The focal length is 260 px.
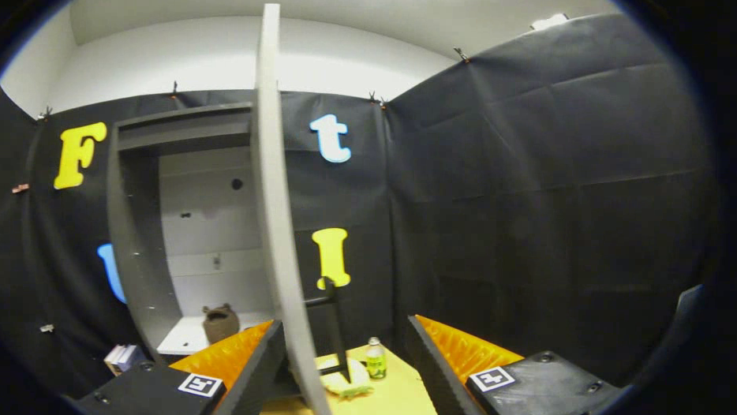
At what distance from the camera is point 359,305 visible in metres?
1.137

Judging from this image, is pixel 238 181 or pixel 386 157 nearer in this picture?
pixel 238 181

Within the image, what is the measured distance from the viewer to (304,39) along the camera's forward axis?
3.792ft

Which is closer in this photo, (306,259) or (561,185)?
(561,185)

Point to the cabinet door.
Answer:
(277, 233)

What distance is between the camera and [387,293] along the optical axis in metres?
1.212

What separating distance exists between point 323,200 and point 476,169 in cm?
64.0

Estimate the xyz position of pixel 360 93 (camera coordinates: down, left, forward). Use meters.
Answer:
(-0.701, 0.032, 1.265)

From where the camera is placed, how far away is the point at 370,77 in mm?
1320

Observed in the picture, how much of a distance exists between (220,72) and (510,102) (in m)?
1.220

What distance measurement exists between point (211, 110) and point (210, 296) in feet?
1.997

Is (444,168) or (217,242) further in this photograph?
(444,168)

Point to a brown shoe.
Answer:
[220, 323]

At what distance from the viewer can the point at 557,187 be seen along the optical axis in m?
0.629

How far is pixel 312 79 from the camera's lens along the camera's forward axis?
1148 millimetres

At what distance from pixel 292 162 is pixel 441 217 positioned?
672 mm

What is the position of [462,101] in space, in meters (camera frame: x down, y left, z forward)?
(-0.474, -0.375, 0.891)

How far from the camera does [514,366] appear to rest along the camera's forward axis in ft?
0.218

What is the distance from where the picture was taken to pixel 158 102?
2.402ft
